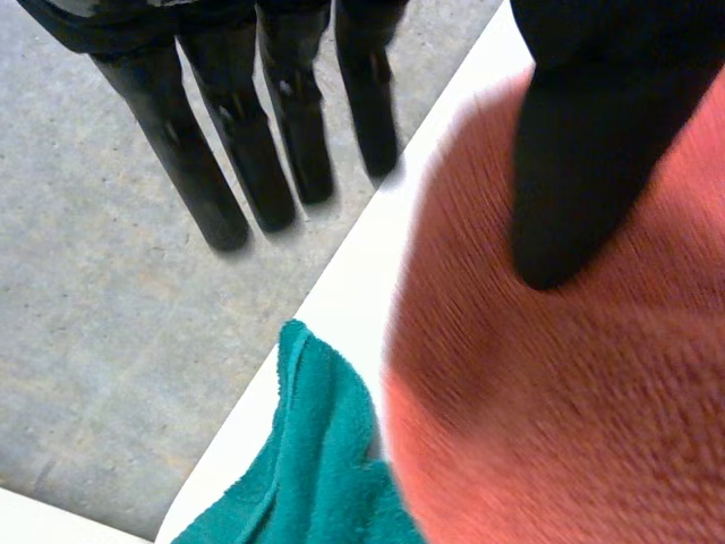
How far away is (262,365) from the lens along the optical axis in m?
0.535

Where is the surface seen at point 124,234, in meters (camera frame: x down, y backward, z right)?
(-0.045, -0.473, -0.256)

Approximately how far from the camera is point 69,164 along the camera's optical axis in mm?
450

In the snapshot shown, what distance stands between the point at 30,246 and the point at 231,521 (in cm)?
37.8

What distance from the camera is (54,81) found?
0.438 m

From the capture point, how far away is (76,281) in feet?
1.523

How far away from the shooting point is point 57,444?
1.564 feet

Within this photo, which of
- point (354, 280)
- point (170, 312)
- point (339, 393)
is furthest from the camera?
point (170, 312)

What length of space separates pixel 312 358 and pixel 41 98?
40.1cm

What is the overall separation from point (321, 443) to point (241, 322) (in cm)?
32.9

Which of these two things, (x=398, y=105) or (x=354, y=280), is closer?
(x=354, y=280)

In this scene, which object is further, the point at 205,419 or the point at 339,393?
the point at 205,419

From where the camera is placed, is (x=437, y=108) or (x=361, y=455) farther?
(x=437, y=108)

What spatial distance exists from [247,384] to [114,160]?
289 mm

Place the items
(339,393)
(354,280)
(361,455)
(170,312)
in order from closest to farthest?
1. (361,455)
2. (339,393)
3. (354,280)
4. (170,312)

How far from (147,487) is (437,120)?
540mm

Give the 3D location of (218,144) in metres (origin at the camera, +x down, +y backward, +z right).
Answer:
(-0.145, -0.488, -0.160)

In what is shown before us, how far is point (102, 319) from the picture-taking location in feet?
1.564

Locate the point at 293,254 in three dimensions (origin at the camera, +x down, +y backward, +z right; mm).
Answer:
(-26, -533, -83)

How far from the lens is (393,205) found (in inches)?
18.03

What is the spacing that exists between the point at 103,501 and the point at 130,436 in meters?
0.079

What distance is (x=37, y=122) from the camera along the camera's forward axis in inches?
17.22

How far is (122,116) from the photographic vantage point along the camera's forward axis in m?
0.460
